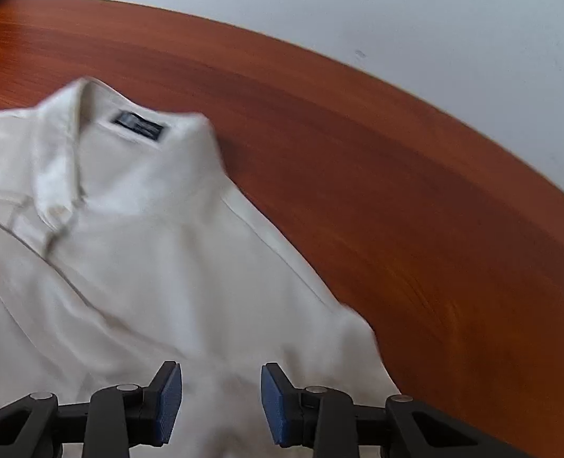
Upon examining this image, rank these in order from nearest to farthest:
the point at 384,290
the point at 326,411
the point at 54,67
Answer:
the point at 326,411
the point at 384,290
the point at 54,67

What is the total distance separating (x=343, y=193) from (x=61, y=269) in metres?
0.224

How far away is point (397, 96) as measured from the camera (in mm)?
428

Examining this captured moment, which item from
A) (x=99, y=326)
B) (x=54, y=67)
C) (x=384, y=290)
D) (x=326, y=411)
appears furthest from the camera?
(x=54, y=67)

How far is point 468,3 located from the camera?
1.074ft

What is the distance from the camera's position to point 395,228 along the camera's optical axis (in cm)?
31.4

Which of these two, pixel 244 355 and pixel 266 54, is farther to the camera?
pixel 266 54

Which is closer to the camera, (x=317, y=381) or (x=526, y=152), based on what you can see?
(x=317, y=381)

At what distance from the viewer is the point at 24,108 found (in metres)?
0.316

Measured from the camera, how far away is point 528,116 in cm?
38.6

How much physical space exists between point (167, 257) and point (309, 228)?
4.23 inches

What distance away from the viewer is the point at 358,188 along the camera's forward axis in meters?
0.329

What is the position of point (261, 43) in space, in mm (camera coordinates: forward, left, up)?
(439, 18, 227)

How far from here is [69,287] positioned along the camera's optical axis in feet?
0.739

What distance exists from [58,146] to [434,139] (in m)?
0.370

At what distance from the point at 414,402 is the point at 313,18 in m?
0.443

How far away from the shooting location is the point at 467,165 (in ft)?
1.266

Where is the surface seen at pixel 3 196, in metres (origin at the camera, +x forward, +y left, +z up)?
(0.251, 0.216, 0.032)

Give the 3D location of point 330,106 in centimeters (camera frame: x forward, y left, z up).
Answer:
(38.7, -5.3, 12.6)

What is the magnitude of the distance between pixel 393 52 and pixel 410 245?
0.244 m

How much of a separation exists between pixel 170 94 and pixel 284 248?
0.198 metres

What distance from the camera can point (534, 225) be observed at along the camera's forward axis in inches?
14.35

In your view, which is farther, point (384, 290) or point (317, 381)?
point (384, 290)
